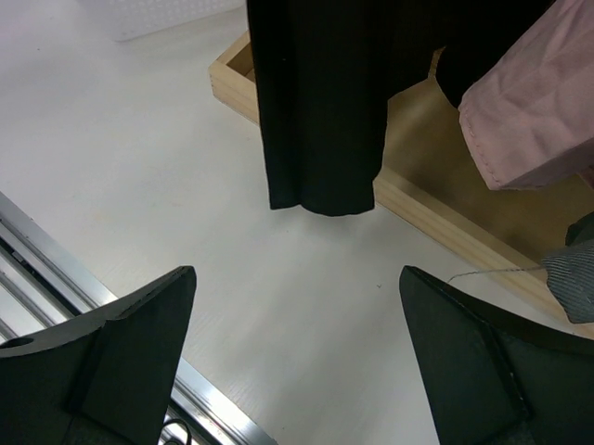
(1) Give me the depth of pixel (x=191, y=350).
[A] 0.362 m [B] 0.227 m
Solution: A
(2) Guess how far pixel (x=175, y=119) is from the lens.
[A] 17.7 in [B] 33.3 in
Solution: A
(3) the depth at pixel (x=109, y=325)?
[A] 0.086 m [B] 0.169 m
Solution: A
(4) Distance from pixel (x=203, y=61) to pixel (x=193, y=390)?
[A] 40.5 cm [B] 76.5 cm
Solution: A
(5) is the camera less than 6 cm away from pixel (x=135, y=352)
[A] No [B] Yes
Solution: A
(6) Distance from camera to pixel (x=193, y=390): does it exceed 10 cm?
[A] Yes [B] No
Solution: A
